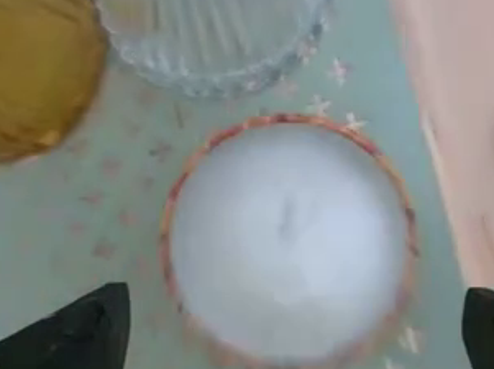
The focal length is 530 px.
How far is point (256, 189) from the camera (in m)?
0.12
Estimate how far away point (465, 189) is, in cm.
30.0
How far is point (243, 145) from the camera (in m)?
0.12
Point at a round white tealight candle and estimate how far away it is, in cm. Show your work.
Pixel: (288, 241)
Endpoints: (166, 242), (411, 242)
Size in the image = 411 − 166 = 245 px
Real size ≈ 5.6 cm
Depth = focal length × real size / size in the image = 530 × 5.6 / 245 = 12.1 cm
